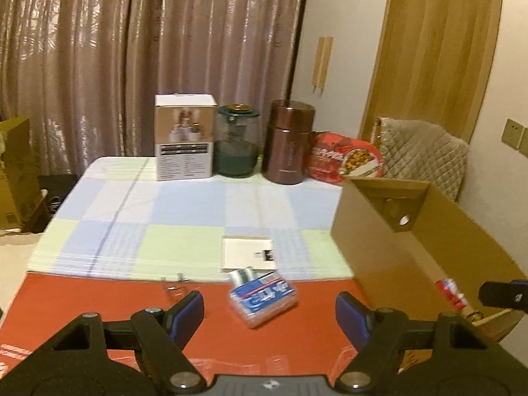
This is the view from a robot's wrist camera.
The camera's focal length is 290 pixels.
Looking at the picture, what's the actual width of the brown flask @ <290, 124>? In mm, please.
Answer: 109 mm
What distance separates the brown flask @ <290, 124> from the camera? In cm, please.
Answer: 63.4 cm
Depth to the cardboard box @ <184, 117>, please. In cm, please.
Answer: 57.2 cm
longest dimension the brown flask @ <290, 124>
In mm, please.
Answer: 202 mm
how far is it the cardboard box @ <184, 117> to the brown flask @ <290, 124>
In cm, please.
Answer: 23.6 cm
